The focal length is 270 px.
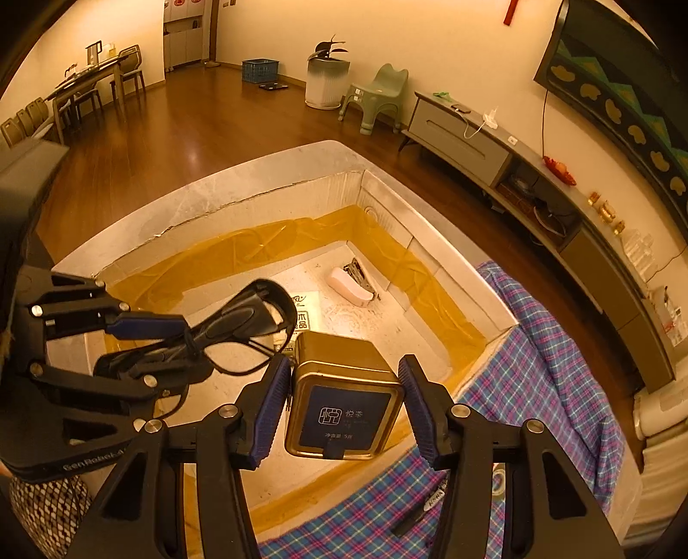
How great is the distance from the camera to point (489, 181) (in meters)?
1.117

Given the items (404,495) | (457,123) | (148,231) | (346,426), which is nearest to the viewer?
(346,426)

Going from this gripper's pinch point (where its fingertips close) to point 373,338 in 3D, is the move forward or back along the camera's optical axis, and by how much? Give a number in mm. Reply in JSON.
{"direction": "forward", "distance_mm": 160}

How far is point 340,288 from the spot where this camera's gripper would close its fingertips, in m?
0.179

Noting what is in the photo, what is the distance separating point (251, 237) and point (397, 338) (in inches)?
7.57

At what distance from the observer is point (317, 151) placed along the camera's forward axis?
0.470 m

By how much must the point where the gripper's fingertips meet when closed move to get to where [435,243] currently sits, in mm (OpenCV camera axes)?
(81, -77, 95)

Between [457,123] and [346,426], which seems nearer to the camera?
[346,426]

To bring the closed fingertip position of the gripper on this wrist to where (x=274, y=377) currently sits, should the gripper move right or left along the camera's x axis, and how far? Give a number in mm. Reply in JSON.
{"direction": "left", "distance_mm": 28}

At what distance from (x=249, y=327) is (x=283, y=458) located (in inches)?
6.92

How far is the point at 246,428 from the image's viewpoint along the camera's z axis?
2.65 inches

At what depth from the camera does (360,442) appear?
10.0cm

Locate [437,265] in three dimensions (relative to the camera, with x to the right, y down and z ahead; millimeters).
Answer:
(87, -21, 234)

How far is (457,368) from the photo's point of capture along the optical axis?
263 mm

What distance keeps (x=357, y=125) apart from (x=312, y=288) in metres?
1.742

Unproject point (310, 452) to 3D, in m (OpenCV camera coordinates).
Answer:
(-0.015, 0.072, 0.098)

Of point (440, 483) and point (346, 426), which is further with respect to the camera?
point (440, 483)

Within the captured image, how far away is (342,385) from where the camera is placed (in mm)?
95

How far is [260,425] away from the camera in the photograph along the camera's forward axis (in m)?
0.070

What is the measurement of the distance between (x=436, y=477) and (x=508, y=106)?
1647 millimetres

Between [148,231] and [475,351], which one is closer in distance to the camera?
[475,351]

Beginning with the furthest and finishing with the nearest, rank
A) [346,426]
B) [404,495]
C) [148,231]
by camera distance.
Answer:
1. [148,231]
2. [404,495]
3. [346,426]

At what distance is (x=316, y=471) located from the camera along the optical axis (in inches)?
8.00

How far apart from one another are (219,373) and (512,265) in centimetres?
127.5

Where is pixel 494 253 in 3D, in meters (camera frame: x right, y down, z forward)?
(0.714, -0.165, 1.099)

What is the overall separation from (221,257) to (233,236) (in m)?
0.027

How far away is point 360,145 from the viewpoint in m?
1.432
